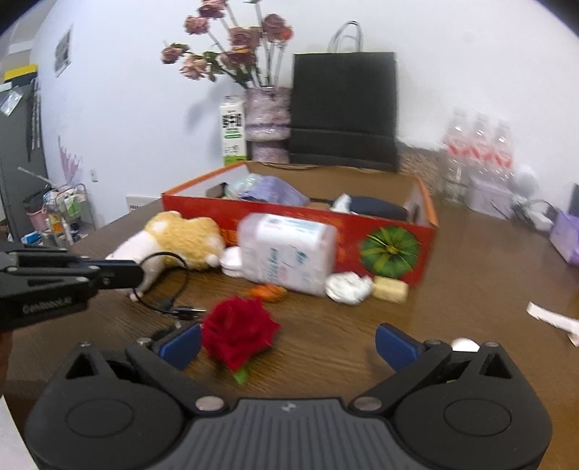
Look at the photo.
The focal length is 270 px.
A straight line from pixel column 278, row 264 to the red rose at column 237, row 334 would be 9 centimetres long.
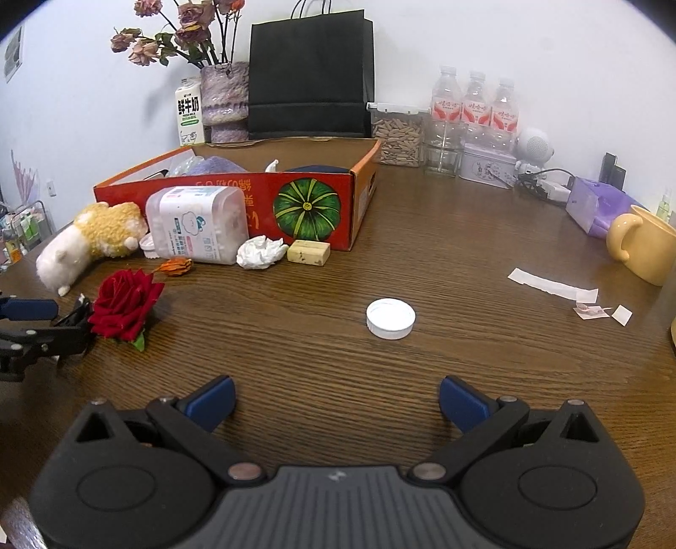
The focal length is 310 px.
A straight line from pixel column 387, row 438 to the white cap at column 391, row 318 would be 8 centimetres long.
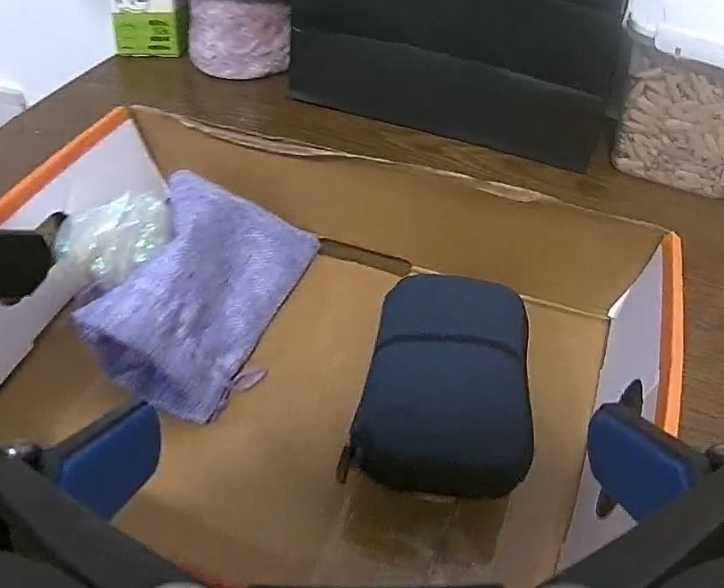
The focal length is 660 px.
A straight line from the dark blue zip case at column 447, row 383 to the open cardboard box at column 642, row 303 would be 11 centimetres long.
